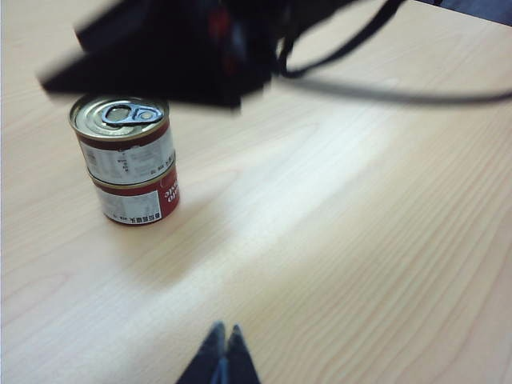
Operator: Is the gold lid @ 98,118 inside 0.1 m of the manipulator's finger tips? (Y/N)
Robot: N
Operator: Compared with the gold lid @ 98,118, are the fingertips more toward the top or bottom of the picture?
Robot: bottom
